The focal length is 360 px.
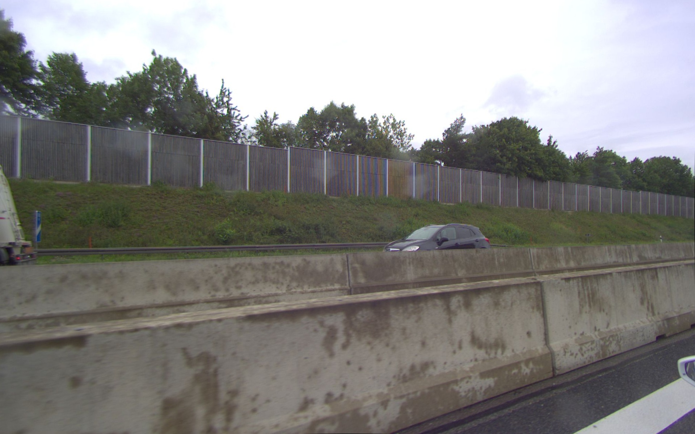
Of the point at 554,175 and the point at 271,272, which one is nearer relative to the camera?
the point at 271,272

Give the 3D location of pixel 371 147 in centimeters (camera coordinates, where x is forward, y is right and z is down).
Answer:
(4117, 246, -798)

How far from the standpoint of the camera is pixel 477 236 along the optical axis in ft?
40.1

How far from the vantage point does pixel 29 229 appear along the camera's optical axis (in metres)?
12.4

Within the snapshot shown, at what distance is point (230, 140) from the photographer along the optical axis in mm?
32570

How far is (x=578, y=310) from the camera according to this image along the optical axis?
3908 millimetres

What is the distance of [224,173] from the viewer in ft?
106

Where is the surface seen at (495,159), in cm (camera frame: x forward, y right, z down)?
(5199, 2125, -839)

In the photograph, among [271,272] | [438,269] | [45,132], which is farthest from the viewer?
[45,132]

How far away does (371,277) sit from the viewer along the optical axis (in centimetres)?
739

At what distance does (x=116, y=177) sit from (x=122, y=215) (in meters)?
5.85

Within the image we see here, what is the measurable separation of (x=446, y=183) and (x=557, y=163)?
85.1ft

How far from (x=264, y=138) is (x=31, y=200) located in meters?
25.4

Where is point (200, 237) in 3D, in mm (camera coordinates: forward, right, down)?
(24437, -10266, 1166)

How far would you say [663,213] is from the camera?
249 ft

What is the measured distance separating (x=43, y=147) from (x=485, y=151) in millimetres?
48421

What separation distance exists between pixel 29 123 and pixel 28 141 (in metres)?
1.26

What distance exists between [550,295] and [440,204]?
4032cm

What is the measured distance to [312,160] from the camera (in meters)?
36.6

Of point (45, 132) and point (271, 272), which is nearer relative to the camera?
point (271, 272)

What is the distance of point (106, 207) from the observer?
23916 mm

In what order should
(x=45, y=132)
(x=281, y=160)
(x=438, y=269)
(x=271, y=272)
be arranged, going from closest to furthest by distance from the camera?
(x=271, y=272) → (x=438, y=269) → (x=45, y=132) → (x=281, y=160)

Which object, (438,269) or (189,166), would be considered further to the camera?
(189,166)
